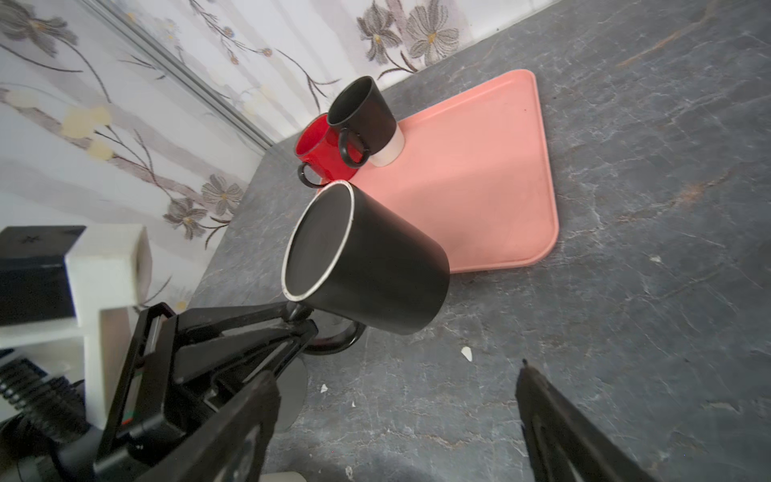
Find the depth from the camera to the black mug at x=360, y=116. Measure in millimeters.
373 millimeters.
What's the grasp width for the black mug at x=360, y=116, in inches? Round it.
My estimate is 3 inches.
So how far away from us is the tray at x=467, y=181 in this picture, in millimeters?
Looks like 339 millimeters.
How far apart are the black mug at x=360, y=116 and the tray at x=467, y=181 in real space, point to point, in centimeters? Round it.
My estimate is 17 centimeters.
